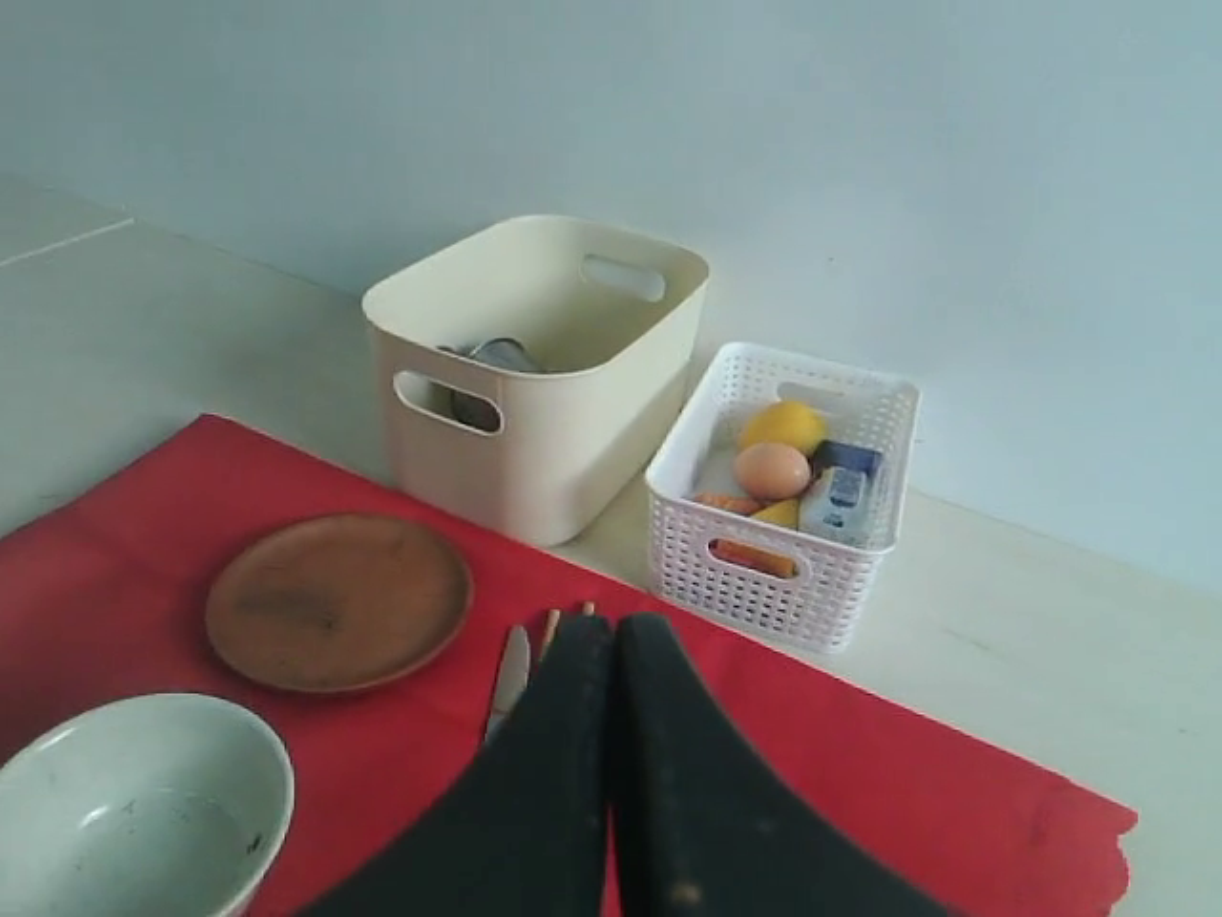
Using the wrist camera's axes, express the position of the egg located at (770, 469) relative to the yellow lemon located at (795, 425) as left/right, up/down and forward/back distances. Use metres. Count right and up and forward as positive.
[-0.024, -0.030, -0.036]
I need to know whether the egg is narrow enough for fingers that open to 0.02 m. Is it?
nope
